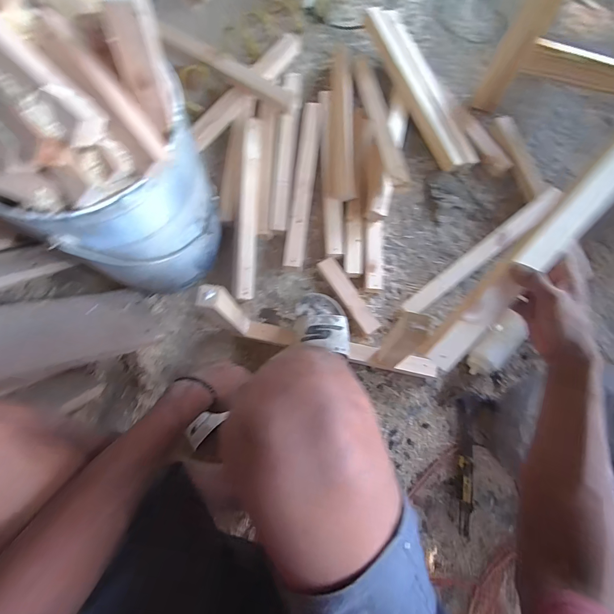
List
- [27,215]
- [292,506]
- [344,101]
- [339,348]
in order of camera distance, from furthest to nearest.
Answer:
[344,101], [339,348], [27,215], [292,506]

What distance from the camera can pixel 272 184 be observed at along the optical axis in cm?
78.3

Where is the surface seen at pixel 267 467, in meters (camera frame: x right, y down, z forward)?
(-0.023, 0.093, 0.194)

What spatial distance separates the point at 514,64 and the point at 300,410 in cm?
91.8

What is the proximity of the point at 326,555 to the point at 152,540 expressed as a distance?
24.8 centimetres

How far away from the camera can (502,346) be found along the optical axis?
66.6cm

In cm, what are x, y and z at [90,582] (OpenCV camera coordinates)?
(-18.4, 23.4, 28.5)

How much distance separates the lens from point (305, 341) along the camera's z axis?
2.093 ft

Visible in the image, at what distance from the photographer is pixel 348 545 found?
201mm

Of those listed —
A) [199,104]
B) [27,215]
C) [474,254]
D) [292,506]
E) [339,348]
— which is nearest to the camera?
[292,506]

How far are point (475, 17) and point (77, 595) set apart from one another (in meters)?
1.446

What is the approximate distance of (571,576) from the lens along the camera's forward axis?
306 millimetres

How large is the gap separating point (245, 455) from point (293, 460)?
0.030 meters

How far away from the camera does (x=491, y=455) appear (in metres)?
0.679

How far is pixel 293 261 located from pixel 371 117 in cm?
40.3

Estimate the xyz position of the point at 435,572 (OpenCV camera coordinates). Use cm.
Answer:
(24.5, 50.6, 63.8)

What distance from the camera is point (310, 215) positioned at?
2.659ft

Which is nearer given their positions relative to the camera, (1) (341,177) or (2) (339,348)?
(2) (339,348)

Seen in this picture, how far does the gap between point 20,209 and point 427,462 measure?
778 mm

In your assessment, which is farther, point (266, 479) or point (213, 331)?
point (213, 331)

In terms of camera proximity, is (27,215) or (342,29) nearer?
(27,215)

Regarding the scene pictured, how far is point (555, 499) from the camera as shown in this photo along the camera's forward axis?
13.27 inches

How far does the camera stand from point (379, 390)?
0.712 metres
